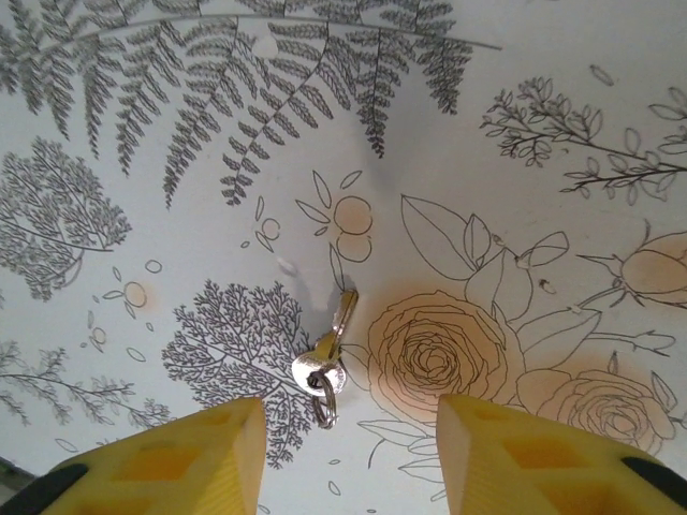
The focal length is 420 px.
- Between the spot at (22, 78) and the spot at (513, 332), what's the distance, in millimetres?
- The direct distance between the spot at (22, 78) and the spot at (513, 332) works out to 169 millimetres.
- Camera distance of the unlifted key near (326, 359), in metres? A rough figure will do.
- Looking through the camera, the unlifted key near (326, 359) is about 0.12 metres away.
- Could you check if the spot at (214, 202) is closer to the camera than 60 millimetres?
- No.
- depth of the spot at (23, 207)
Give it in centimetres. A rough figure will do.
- The spot at (23, 207) is at a depth of 15 centimetres.
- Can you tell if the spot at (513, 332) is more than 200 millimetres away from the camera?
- No.
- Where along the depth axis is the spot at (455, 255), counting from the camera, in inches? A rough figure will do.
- The spot at (455, 255) appears at a camera distance of 4 inches.
